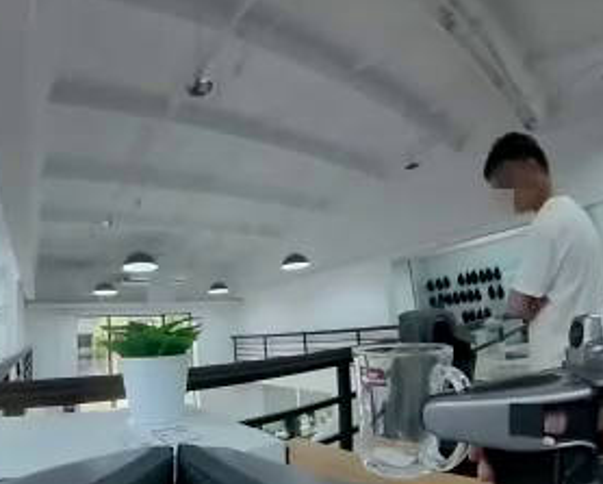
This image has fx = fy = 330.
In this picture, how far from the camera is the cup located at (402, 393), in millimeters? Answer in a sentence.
The cup located at (402, 393) is at a depth of 227 millimeters.

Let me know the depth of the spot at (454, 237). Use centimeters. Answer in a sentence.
Seen from the camera, the spot at (454, 237) lies at a depth of 666.0 centimeters.

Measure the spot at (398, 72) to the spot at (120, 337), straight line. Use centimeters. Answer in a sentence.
The real-world distance between the spot at (398, 72) and the spot at (120, 337) is approximately 455.1 centimeters.

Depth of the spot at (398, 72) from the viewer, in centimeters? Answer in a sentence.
The camera is separated from the spot at (398, 72) by 410.1 centimeters.

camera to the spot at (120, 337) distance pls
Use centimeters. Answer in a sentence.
The range from the camera to the spot at (120, 337) is 41.6 centimeters.

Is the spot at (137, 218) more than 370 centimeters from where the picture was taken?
yes

